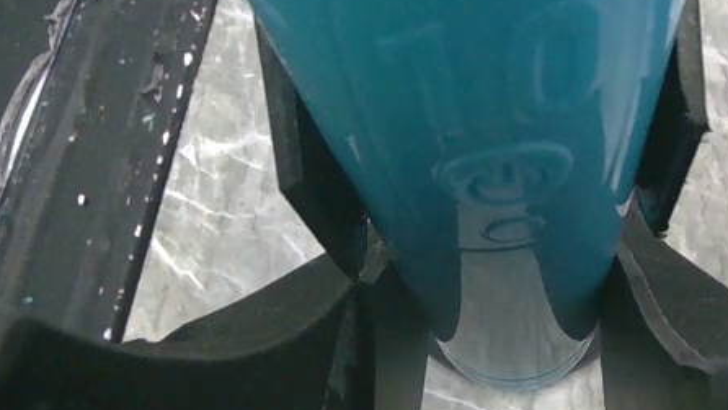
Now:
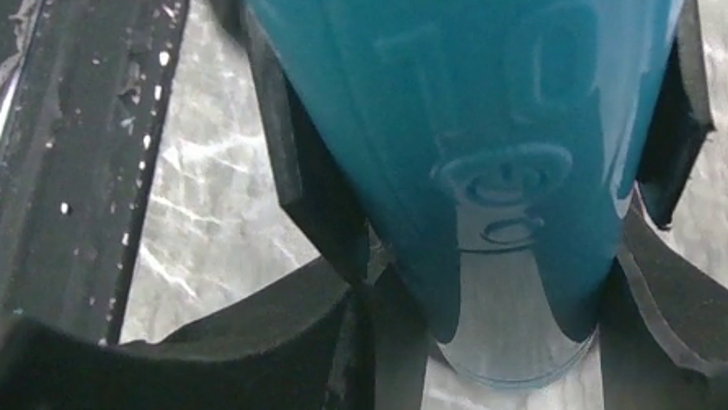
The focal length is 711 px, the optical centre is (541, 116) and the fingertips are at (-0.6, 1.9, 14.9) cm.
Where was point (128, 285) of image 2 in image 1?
[137, 276]
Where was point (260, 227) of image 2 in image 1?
[271, 223]
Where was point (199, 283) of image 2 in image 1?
[208, 276]
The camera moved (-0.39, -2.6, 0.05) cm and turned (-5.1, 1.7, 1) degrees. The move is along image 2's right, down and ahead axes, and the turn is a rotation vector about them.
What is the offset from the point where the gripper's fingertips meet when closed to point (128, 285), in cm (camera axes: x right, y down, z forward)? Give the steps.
Same point in image 1: (137, 276)
Lens distortion: small
Corrected for the turn = (137, 276) rotated by (5.1, -1.7, -1) degrees = (118, 220)
Shift in y = 220 − 285 = -65 px
Pixels from centre = 220 − 116 = 104 px
Depth = (focal length × move down − pixels from centre × move ahead) ÷ shift = (711 × (-2.6) − 104 × 0.05) ÷ (-65) = (-1848.6 − 5.2) ÷ (-65) = -1853.8 ÷ (-65) = 28.5 cm
Right of the camera ≈ -16.7 cm
Down from the camera ≈ 6.9 cm
From the fingertips = (right, down, depth) − fingertips = (-16.7, 6.9, 28.5) − (-0.6, 1.9, 14.9) = (-16.1, 5.0, 13.6) cm
Between the fingers? no
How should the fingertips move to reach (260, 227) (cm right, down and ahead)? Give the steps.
Same point in image 1: (271, 223)
Lens distortion: small
Corrected for the turn = (271, 223) rotated by (5.1, -1.7, -1) degrees = (251, 165)
Shift in y = 165 − 227 = -62 px
Pixels from centre = 165 − 116 = 49 px
Depth = (focal length × move down − pixels from centre × move ahead) ÷ shift = (711 × (-2.6) − 49 × 0.05) ÷ (-62) = (-1848.6 − 2.45) ÷ (-62) = -1851.05 ÷ (-62) = 29.9 cm
Right of the camera = (x − centre x) × depth ÷ focal length = (260 − 541) × 29.9 ÷ 711 = -11.8 cm
Down from the camera = (y − centre y) × depth ÷ focal length = (227 − 116) × 29.9 ÷ 711 = 4.7 cm
From the fingertips = (right, down, depth) − fingertips = (-11.8, 4.7, 29.9) − (-0.6, 1.9, 14.9) = (-11.2, 2.8, 15.0) cm
Between the fingers? no
